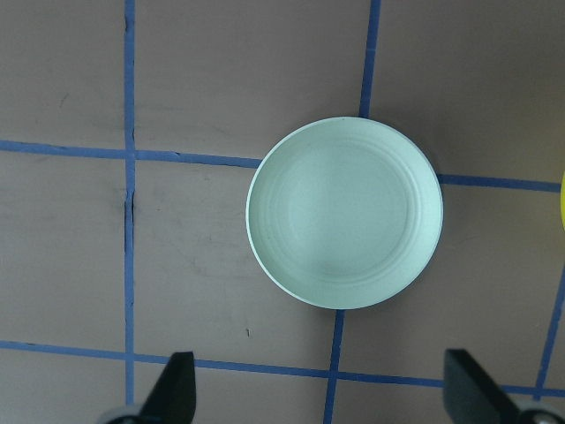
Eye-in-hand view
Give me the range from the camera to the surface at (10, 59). 42.3 cm
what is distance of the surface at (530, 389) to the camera 48.0 cm
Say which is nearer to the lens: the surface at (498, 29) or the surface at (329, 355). the surface at (498, 29)
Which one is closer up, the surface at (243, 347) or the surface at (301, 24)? the surface at (301, 24)
